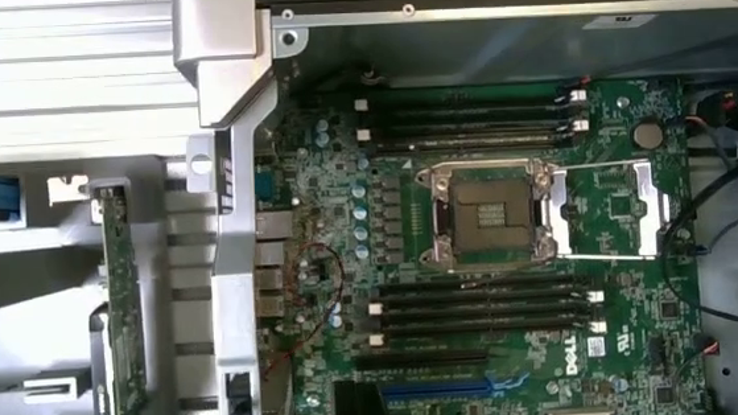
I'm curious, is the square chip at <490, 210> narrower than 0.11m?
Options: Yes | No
Yes
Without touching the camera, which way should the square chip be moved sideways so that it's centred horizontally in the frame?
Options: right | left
left
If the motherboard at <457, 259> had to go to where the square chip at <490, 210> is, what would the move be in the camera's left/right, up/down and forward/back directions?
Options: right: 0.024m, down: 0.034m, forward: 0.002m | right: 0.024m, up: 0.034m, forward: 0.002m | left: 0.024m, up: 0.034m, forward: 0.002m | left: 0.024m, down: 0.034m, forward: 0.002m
right: 0.024m, up: 0.034m, forward: 0.002m
